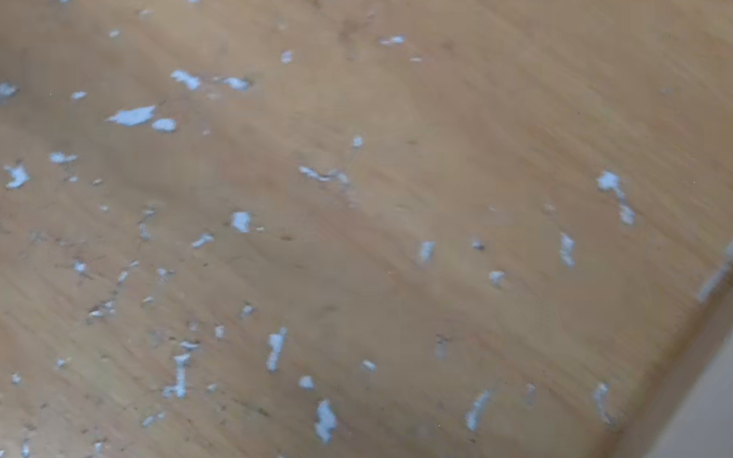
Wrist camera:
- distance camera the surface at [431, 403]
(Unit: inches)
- 7.7 inches.
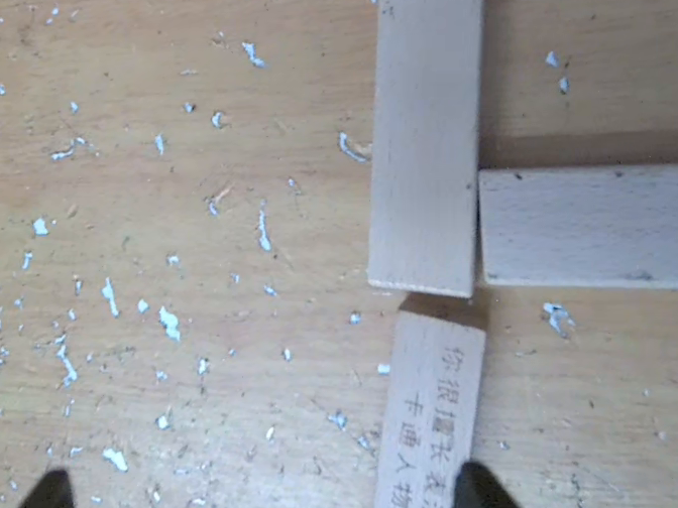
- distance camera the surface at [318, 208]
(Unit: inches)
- 8.5 inches.
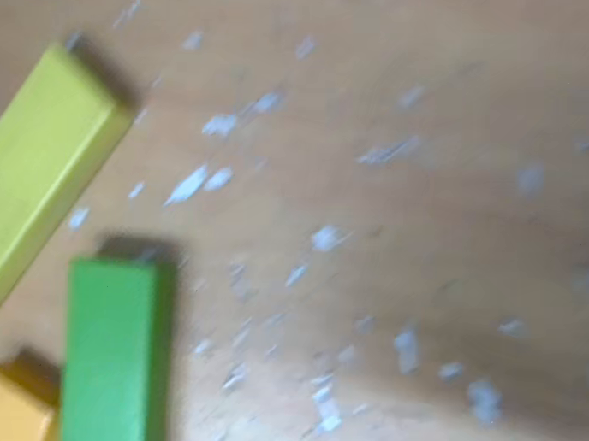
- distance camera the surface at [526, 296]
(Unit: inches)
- 6.1 inches.
